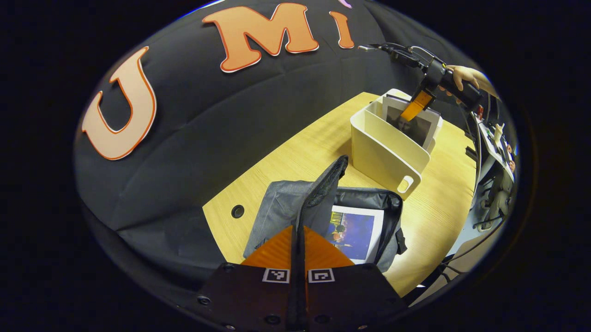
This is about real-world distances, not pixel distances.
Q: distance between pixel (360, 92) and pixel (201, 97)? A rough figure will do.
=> ~88 centimetres.
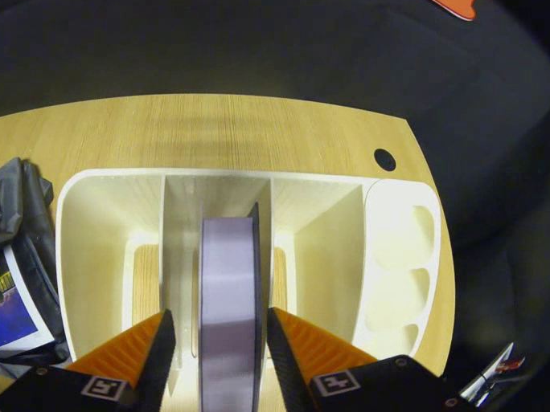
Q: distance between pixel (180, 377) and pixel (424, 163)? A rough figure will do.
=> ~67 centimetres.
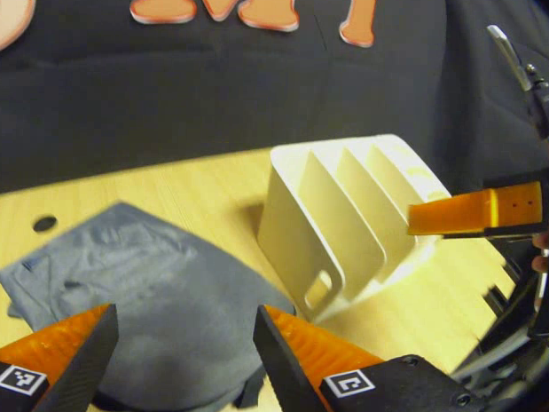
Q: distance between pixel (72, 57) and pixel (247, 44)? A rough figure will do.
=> ~35 centimetres.
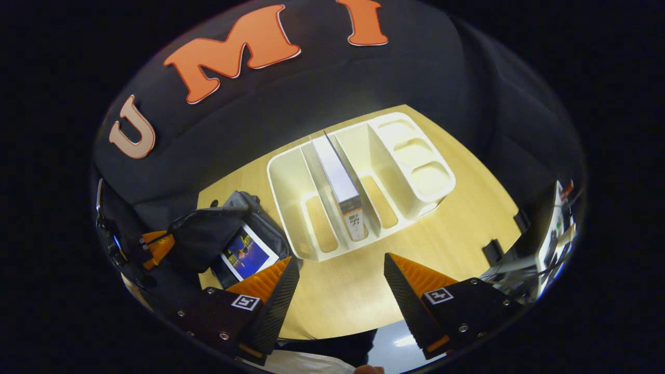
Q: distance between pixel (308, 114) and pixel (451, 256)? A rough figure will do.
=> ~67 centimetres.
